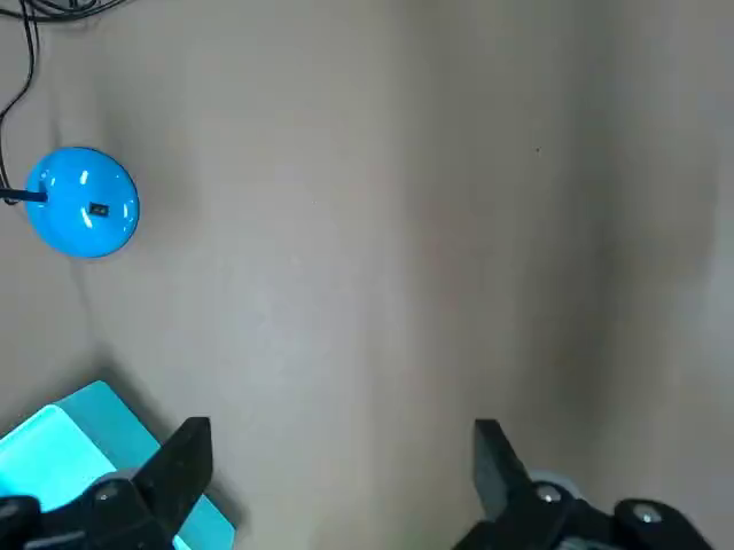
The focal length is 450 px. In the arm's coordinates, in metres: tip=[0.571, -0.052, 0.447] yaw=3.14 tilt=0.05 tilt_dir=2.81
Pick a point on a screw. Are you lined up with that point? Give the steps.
Screw: pixel (646, 512)
Where the gripper would land: (354, 271)
Error right in the picture ~ 0.062 m
Error up in the picture ~ 0.013 m (measured in the arm's xy plane; from this camera angle, the point appears below the landing spot)
Picture right, in the arm's axes = (cos(yaw), sin(yaw)) = (cos(3.14), sin(3.14)) = (-1.000, 0.002)
Picture up, in the arm's axes = (-sin(yaw), cos(yaw)) = (-0.002, -1.000)
Move = error right * picture right + error up * picture up = 0.062 * (-1.000, 0.002) + 0.013 * (-0.002, -1.000) = (-0.062, -0.013) m
Goal = tip + move = (0.571, -0.052) + (-0.062, -0.013) = (0.509, -0.065) m
Distance to move = sqrt((-0.062)**2 + (-0.013)**2) = 0.063 m
Lined up (within 0.02 m)? 0.063 >= 0.02, so no
